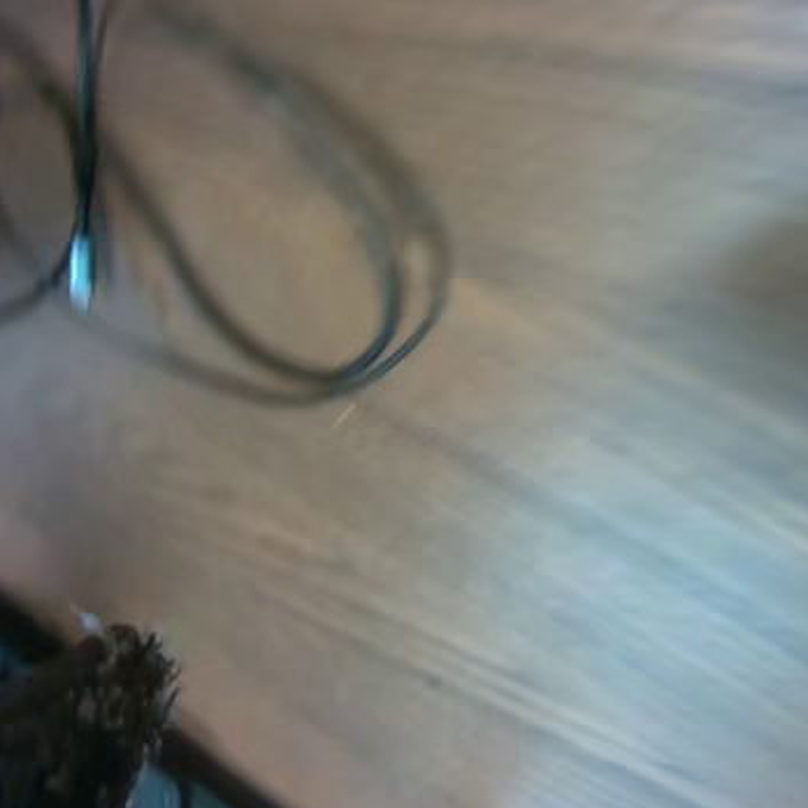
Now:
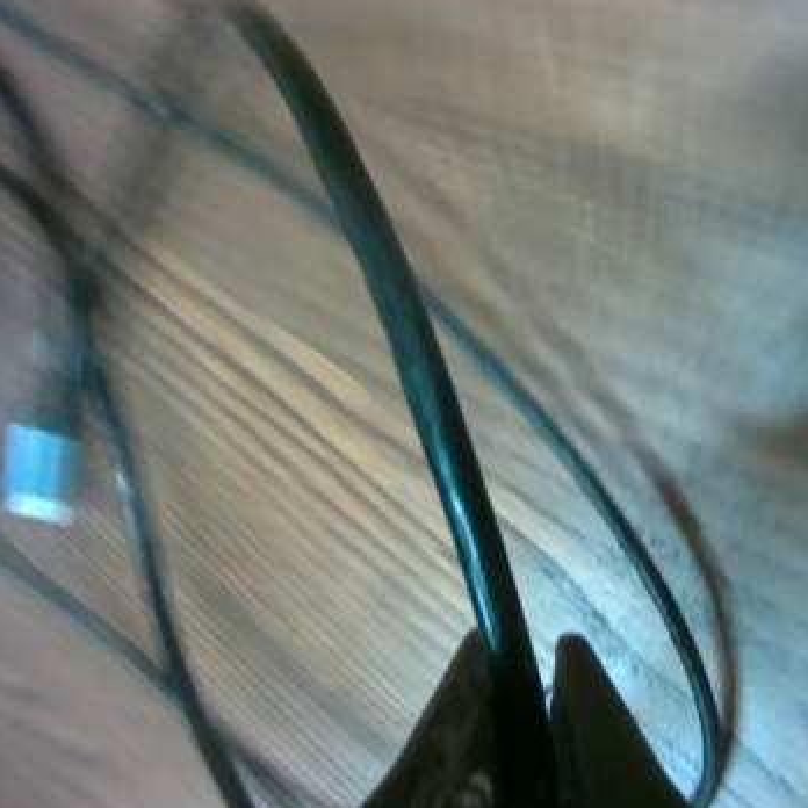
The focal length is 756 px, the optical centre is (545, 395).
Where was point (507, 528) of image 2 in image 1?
[336, 227]
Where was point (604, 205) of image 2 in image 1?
[342, 47]
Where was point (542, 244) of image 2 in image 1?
[320, 74]
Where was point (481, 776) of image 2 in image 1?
on the gripper
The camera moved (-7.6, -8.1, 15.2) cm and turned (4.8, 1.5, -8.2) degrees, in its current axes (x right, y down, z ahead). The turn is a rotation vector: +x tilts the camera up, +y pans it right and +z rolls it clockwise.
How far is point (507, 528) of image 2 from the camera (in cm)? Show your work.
Same point in image 1: (336, 227)
Lens distortion: small
Corrected for the turn = (336, 227) rotated by (-4.8, -1.5, 8.2) degrees = (340, 262)
Shift in y = 262 - 528 = -266 px
Pixels from centre = 262 - 395 = -133 px
Depth = (focal length × move down - pixels from centre × move ahead) / shift = (756 × (-8.1) - (-133) × 15.2) / (-266) = (-6123.6 - (-2021.6)) / (-266) = -4102 / (-266) = 15.4 cm
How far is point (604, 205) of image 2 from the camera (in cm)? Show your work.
Same point in image 1: (342, 47)
Lens distortion: small
Corrected for the turn = (342, 47) rotated by (-4.8, -1.5, 8.2) degrees = (374, 93)
Shift in x = 374 - 604 = -230 px
Pixels from centre = 374 - 545 = -171 px
Depth = (focal length × move right - pixels from centre × move ahead) / shift = (756 × (-7.6) - (-171) × 15.2) / (-230) = (-5745.6 - (-2599.2)) / (-230) = -3146.4 / (-230) = 13.7 cm
